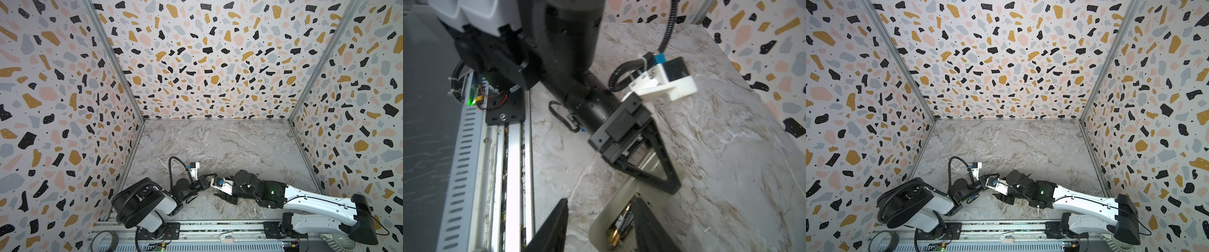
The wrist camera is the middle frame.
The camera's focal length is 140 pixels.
1. Along the gripper's forward direction, how far do the fingertips have left to the remote control at (600, 225)? Roughly is fine. Answer in a sentence.
That'd be 0.03m.
2. Please check if the fingers are aligned to the remote control at (600, 225) within 0.03m. Answer yes or no.
no
